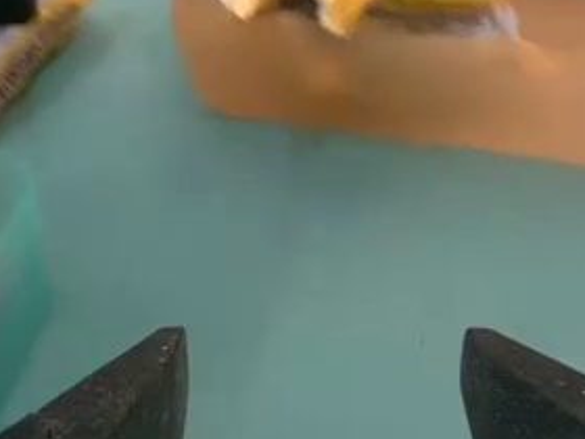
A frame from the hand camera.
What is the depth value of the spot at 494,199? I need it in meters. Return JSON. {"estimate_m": 0.323}
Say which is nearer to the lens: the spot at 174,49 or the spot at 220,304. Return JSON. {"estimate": "spot at 220,304"}
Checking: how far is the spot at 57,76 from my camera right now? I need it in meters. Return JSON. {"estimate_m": 0.386}
